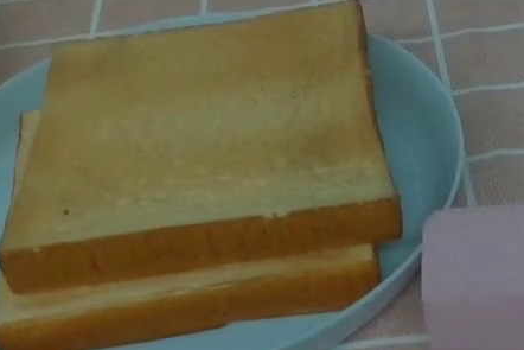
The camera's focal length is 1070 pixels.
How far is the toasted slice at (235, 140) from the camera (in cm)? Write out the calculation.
Actual span ≈ 12.4 cm
Endpoints: (23, 173), (376, 119)
Apparent span = √((376 − 23)² + (173 − 119)²) = 357 px
Distance = focal length × actual span ÷ apparent span = 1070 × 12.4 ÷ 357 = 37.2 cm
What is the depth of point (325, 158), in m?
0.37
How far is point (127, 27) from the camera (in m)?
0.52
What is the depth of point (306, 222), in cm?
34.7
